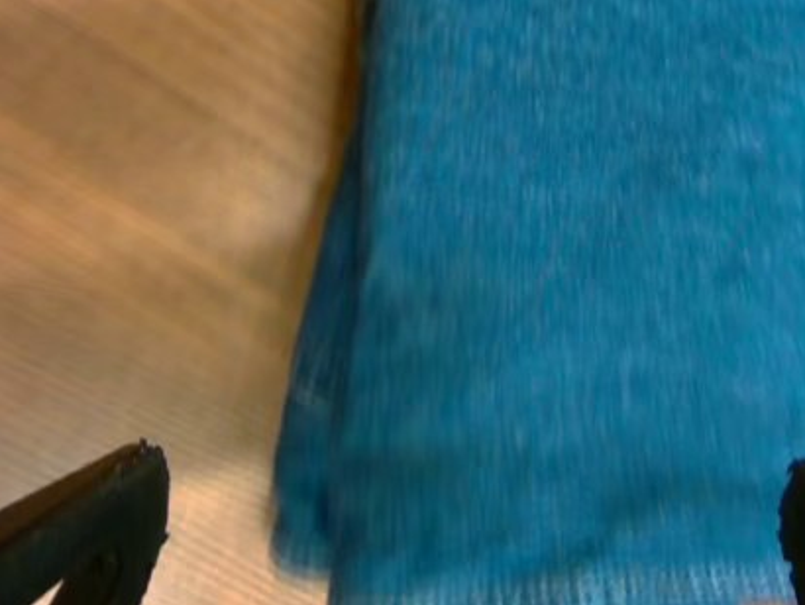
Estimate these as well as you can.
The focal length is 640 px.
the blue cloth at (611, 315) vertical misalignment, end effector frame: Down: 2.8 cm
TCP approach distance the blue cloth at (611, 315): 9.3 cm
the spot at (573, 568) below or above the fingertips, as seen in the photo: Below
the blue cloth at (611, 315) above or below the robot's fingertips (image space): Above
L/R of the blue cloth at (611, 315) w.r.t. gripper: Right
